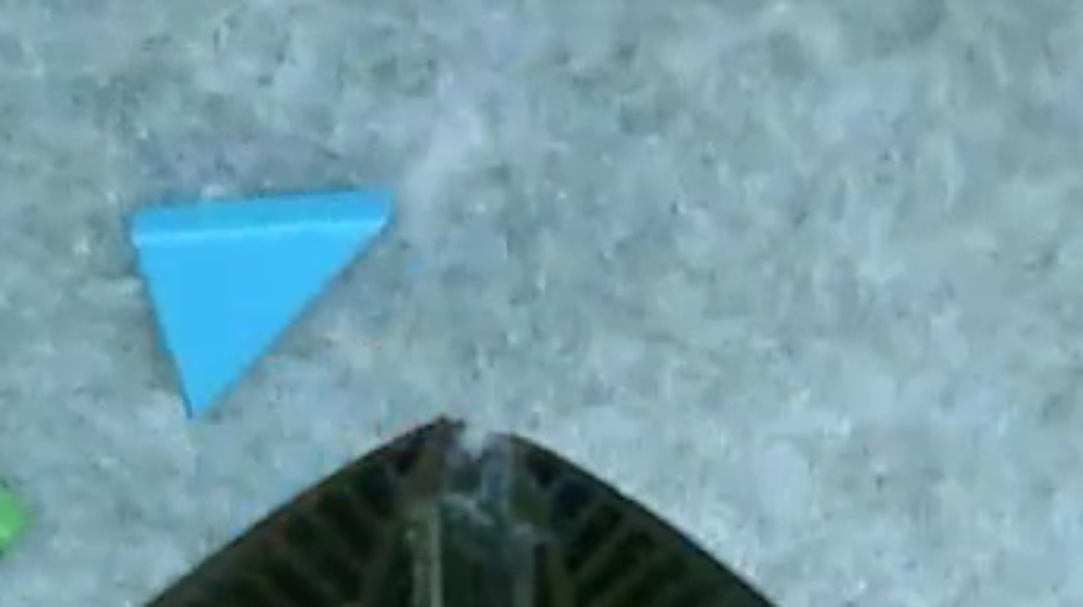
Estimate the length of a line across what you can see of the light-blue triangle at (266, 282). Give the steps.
True size ≈ 2.9 cm
Edges: (158, 316), (356, 254)
Size in the image = √((356 − 158)² + (316 − 254)²) = 207 px
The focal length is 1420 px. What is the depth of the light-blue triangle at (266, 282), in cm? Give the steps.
Depth = focal length × true size ÷ size in the image = 1420 × 2.9 ÷ 207 = 19.9 cm
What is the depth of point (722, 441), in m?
0.210
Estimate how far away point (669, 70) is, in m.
0.178
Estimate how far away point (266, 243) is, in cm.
18.5
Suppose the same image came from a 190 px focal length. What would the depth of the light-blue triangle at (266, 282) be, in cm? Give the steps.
Depth = focal length × true size ÷ size in the image = 190 × 2.9 ÷ 207 = 2.7 cm
